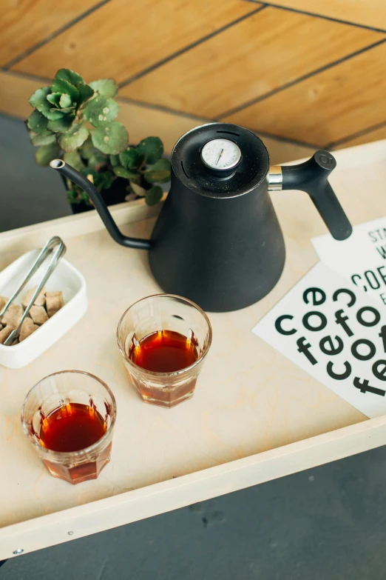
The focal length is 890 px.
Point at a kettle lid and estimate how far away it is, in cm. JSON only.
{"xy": [220, 160], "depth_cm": 84.0}
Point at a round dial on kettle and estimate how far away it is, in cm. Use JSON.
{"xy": [221, 155], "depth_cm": 84.3}
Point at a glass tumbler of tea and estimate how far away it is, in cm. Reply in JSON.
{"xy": [70, 424], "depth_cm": 86.7}
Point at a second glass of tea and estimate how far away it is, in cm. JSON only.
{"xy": [164, 347], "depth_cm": 91.8}
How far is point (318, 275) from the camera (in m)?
0.995
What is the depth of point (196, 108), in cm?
121.9
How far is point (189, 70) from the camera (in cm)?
116.6
